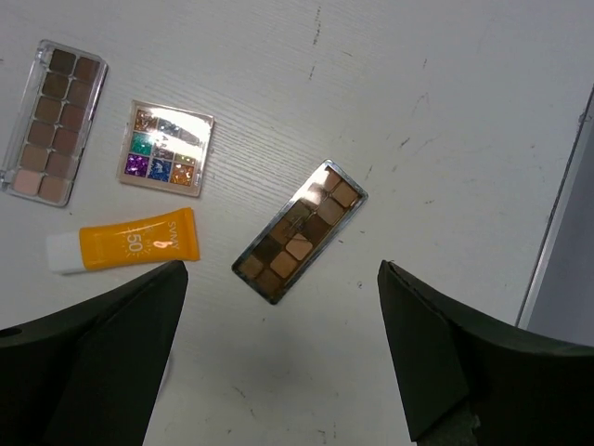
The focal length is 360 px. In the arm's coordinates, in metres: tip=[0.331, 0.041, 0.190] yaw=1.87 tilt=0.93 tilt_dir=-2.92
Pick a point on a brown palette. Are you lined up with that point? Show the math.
Brown palette: at (290, 243)
Spot straight below the gripper: (269, 254)
Error right in the picture ≈ 0.018 m
Error up in the picture ≈ 0.009 m
Picture right, in the arm's axes = (cos(yaw), sin(yaw)) = (cos(1.87), sin(1.87)) = (-0.295, 0.956)
Picture up, in the arm's axes = (-sin(yaw), cos(yaw)) = (-0.956, -0.295)
Move = error right × picture right + error up × picture up = 0.018 × (-0.295, 0.956) + 0.009 × (-0.956, -0.295) = (-0.014, 0.015) m
New position = tip + move = (0.331, 0.041) + (-0.014, 0.015) = (0.317, 0.056) m
Distance to move = √((-0.014)² + 0.015²) = 0.021 m
Lined up (within 0.02 m)? 0.021 ≥ 0.02, so no
